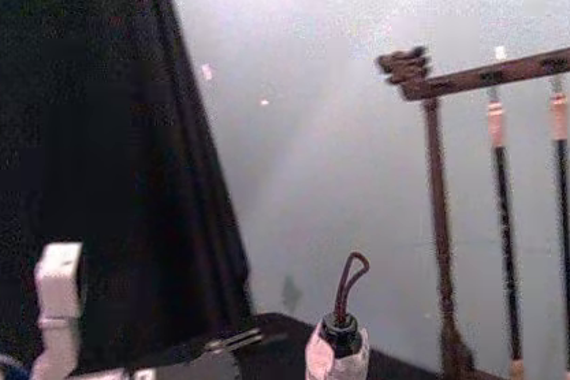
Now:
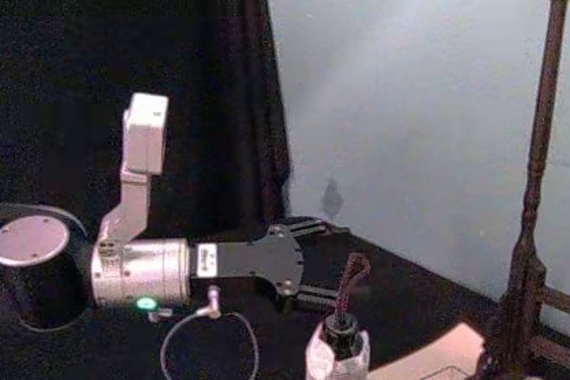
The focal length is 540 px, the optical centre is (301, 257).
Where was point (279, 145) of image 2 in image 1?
[234, 247]
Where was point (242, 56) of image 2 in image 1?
[189, 169]
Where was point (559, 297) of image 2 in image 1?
[488, 379]
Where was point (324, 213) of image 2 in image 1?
[285, 307]
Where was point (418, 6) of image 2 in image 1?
[334, 111]
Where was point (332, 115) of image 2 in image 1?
[278, 215]
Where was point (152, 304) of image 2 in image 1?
out of view
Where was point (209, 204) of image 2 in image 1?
[173, 312]
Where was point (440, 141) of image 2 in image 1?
[375, 231]
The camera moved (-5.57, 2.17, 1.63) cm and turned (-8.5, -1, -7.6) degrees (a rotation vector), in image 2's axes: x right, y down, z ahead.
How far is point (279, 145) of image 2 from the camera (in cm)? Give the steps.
Same point in image 1: (234, 247)
Lens distortion: small
Without the rotation = (234, 247) rotated by (8.5, 1, 7.6) degrees = (250, 158)
Parallax in x = 250 - 279 = -29 px
Pixels from centre = 250 - 301 = -51 px
Depth = (focal length × move right - pixels from centre × move ahead) / parallax = (540 × (-5.57) - (-51) × 1.63) / (-29) = (-3007.8 - (-83.13)) / (-29) = -2924.67 / (-29) = 100.9 cm
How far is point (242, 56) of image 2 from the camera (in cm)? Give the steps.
Same point in image 1: (189, 169)
Lens distortion: small
Without the rotation = (189, 169) rotated by (8.5, 1, 7.6) degrees = (213, 71)
Parallax in x = 213 - 242 = -29 px
Pixels from centre = 213 - 301 = -88 px
Depth = (focal length × move right - pixels from centre × move ahead) / parallax = (540 × (-5.57) - (-88) × 1.63) / (-29) = (-3007.8 - (-143.44)) / (-29) = -2864.36 / (-29) = 98.8 cm
